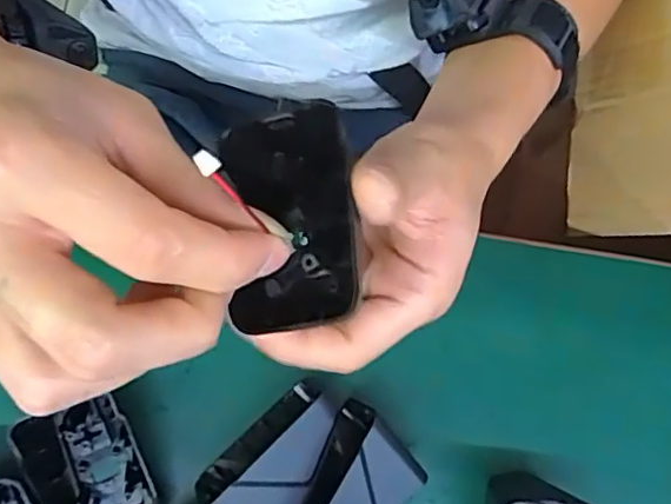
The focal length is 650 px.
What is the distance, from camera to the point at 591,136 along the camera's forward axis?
418 millimetres

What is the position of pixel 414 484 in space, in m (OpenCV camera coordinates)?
(0.033, 0.098, 0.289)

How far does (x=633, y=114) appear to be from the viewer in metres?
0.400

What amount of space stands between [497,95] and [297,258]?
158 millimetres

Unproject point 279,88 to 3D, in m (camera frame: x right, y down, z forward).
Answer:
(-0.038, -0.108, 0.424)

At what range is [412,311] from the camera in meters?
0.236

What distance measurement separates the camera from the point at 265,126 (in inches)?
8.36

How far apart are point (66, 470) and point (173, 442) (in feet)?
0.166

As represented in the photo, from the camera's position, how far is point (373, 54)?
0.407 meters

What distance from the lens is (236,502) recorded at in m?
0.282

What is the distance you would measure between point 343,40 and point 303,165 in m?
0.219

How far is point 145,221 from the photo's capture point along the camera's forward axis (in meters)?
0.156

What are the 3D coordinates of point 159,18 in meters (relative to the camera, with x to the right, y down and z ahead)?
(-0.115, -0.153, 0.414)

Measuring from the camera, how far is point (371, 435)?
27.8 centimetres

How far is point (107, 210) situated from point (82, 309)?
0.078ft

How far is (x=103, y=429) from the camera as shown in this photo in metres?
0.297
